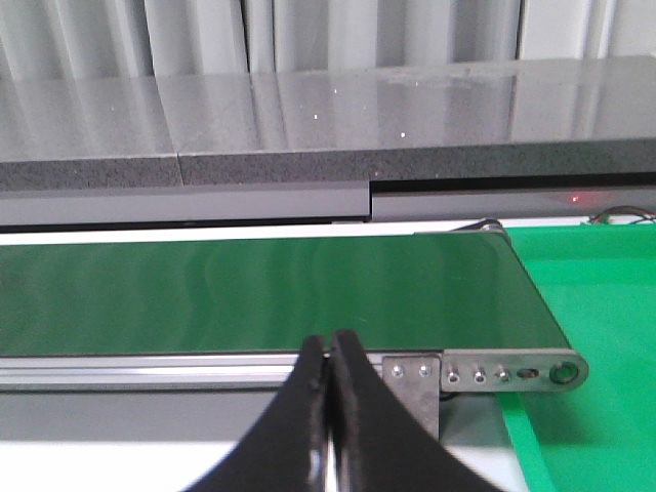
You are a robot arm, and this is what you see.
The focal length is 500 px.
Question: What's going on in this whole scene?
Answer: A dark green surface edged with a metal rail stretches across the middle, and a brighter green area lies to the right. Behind it are a grey speckled ledge and pale vertical folds or panels. A blurry dark shape, probably part of the gripper, pokes in from the bottom.

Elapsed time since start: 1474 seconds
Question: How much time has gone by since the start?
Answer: 1474 seconds have gone by since the start.

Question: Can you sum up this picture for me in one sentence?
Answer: A flat, dark green belt-like surface with a metal side rail runs across the view, with a grey speckled ledge behind it and a dark gripper shape at the bottom.

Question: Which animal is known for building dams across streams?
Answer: The beaver

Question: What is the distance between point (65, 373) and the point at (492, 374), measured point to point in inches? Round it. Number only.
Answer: 10

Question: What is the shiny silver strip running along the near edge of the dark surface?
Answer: It's a metal side rail with bolts and round holes near its right end.

